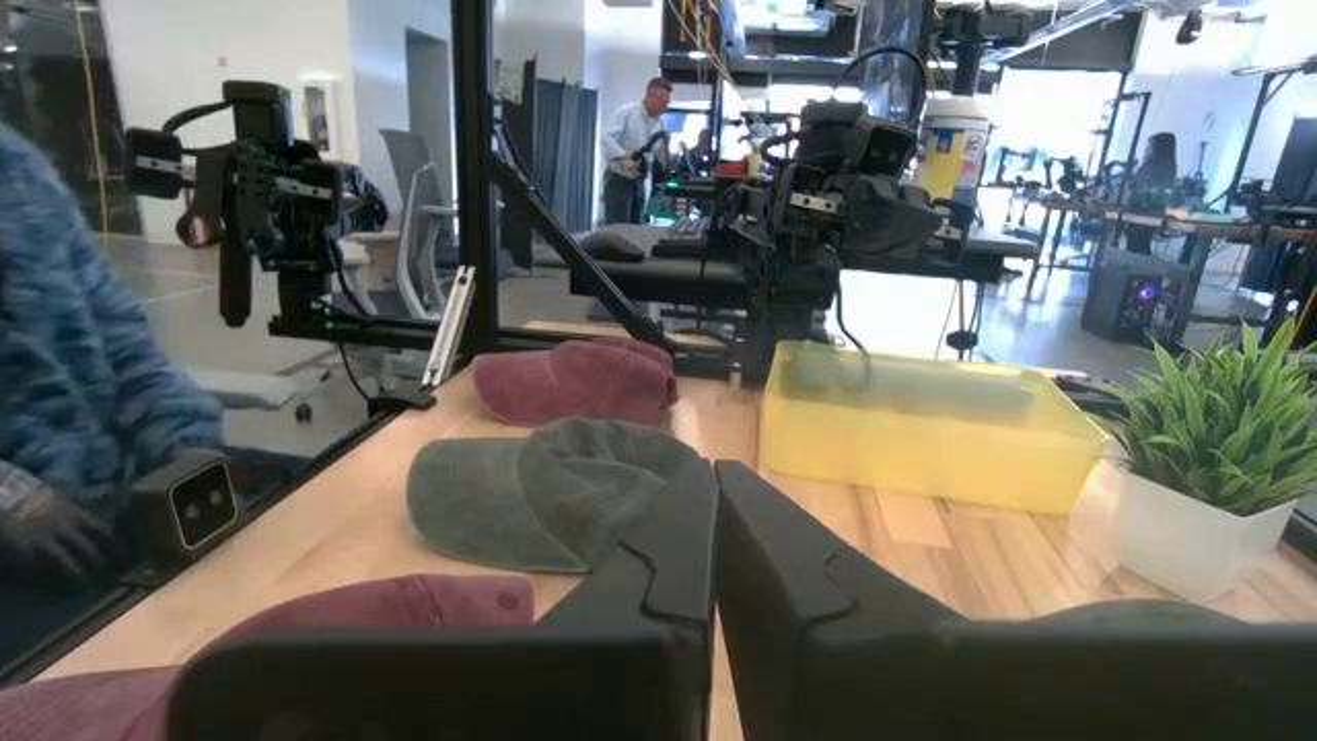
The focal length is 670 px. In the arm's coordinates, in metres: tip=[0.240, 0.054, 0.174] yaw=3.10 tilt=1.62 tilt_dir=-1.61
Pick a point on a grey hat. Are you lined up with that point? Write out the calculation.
Grey hat: at (527, 505)
Spot straight below the gripper: below the image
Offset right in the image: about -0.080 m
Offset up in the image: about 0.275 m
Image right, in the arm's axes = (cos(yaw), sin(yaw)) = (cos(3.10), sin(3.10)) = (-0.999, 0.042)
Image up, in the arm's axes = (-sin(yaw), cos(yaw)) = (-0.042, -0.999)
Move = offset right * image right + offset up * image up = -0.080 * (-0.999, 0.042) + 0.275 * (-0.042, -0.999) = (0.068, -0.278) m
New position = tip + move = (0.240, 0.054) + (0.068, -0.278) = (0.308, -0.224) m
Distance to move = sqrt(0.068^2 + (-0.278)^2) = 0.286 m
Lined up (within 0.02 m)? 0.286 >= 0.02, so no
